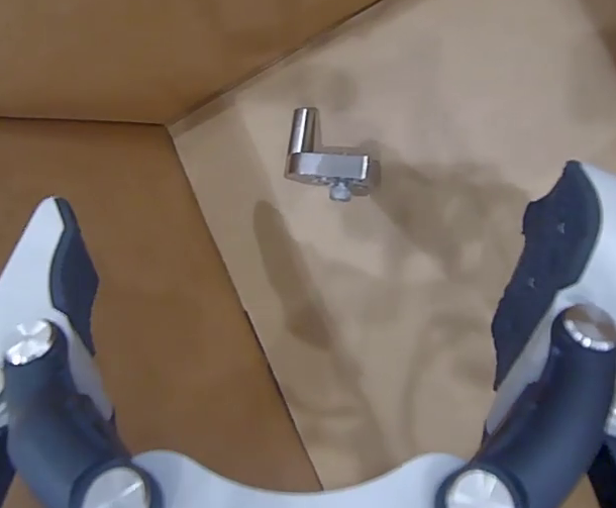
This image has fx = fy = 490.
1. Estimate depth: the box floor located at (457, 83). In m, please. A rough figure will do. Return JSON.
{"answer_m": 0.20}
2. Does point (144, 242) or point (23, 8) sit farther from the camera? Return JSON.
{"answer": "point (144, 242)"}
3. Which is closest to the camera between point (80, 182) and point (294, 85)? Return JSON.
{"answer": "point (80, 182)"}
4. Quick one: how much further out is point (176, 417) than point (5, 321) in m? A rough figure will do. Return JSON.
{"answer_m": 0.11}
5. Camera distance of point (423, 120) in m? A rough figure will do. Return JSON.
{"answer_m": 0.21}
